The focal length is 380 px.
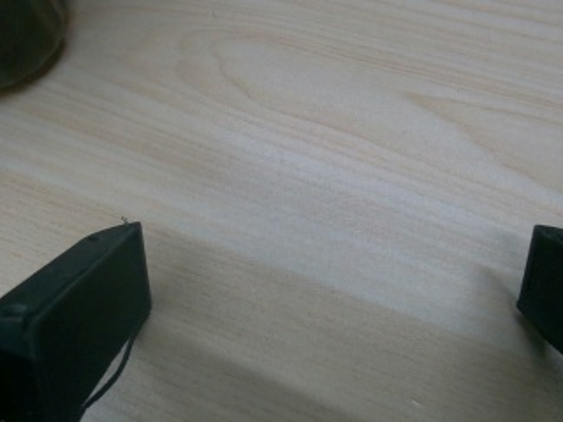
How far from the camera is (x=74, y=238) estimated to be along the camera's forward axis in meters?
0.108

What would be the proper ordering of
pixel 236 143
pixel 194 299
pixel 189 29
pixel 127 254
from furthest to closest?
pixel 189 29 → pixel 236 143 → pixel 194 299 → pixel 127 254

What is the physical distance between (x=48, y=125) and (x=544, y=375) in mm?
157

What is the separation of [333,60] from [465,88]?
46mm

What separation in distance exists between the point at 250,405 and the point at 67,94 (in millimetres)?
115

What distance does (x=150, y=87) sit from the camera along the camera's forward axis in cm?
13.1

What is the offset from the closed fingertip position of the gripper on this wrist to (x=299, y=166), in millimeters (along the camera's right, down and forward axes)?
(-8, -20, 3)

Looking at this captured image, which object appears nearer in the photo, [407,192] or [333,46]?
[407,192]

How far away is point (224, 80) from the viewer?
131 mm

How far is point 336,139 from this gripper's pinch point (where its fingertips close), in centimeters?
3.0

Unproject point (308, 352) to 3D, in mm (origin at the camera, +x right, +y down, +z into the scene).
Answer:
(7, 34, 92)

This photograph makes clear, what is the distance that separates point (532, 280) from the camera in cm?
7.8

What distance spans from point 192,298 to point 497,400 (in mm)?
77

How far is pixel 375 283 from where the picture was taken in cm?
9.9

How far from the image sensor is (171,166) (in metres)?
0.117

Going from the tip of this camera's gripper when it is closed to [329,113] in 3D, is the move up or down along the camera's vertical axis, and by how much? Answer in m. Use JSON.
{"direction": "up", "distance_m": 0.038}

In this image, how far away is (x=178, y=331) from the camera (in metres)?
0.096

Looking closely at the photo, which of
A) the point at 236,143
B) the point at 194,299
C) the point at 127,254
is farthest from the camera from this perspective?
the point at 236,143

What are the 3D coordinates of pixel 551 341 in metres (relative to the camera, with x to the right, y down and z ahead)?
(0.054, 0.026, 0.074)

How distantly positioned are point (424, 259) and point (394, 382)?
3.2cm

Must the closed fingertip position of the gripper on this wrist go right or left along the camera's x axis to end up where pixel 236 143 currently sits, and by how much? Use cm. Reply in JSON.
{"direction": "left", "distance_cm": 2.8}

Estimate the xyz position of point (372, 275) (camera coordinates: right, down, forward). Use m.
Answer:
(0.024, 0.017, 0.100)

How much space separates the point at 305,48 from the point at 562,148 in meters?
0.090

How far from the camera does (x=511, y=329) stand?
0.301 ft

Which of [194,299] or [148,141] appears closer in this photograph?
[194,299]

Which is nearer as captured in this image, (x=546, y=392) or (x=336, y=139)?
(x=546, y=392)

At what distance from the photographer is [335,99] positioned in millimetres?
126
